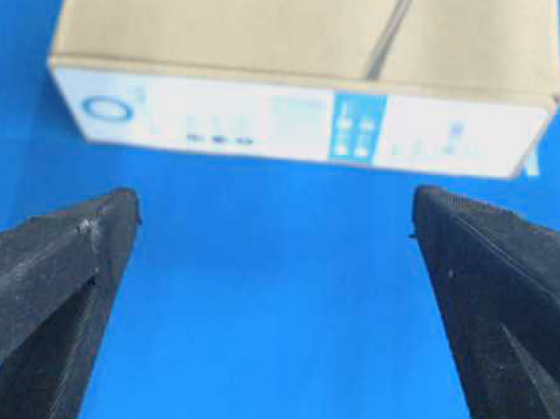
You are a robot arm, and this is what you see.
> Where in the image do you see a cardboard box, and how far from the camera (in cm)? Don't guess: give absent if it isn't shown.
(320, 0), 32.0 centimetres
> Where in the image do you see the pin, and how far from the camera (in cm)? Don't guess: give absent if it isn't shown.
absent
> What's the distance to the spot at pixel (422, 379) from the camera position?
34.0 centimetres
